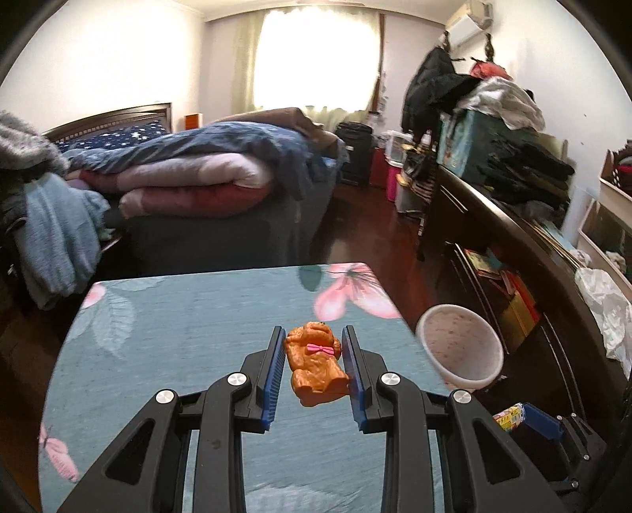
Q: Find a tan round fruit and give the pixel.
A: can't see any tan round fruit
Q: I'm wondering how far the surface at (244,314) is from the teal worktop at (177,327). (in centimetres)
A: 10.3 cm
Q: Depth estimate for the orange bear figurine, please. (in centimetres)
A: 10.3 cm
